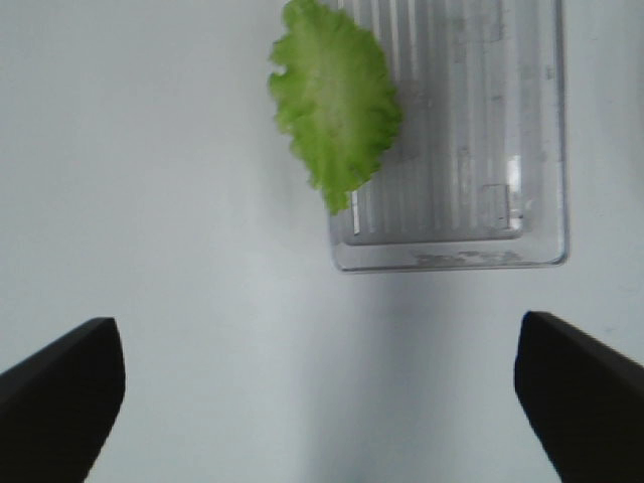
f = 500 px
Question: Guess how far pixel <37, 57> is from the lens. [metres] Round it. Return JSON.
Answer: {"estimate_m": 0.32}

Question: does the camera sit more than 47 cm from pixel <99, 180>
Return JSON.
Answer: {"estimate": false}

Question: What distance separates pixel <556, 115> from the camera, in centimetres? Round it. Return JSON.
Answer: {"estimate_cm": 32}

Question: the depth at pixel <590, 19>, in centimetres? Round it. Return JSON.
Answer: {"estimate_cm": 31}

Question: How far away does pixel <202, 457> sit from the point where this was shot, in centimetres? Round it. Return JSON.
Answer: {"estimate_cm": 35}

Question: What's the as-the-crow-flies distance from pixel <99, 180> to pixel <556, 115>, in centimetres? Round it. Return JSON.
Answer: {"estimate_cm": 30}

